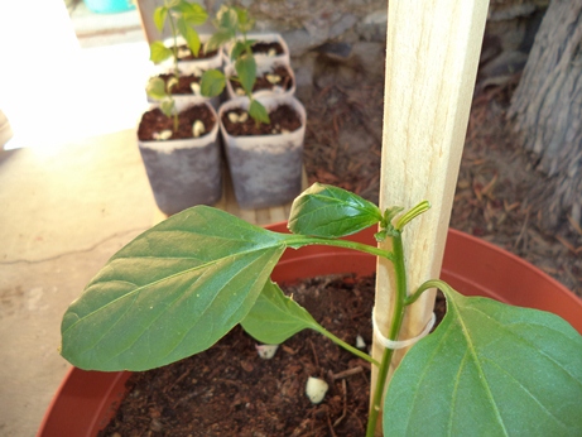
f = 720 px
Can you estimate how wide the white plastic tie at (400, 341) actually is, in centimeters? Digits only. 2.6
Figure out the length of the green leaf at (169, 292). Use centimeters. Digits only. 10.8
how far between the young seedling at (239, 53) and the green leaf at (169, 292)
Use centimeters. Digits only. 29.0
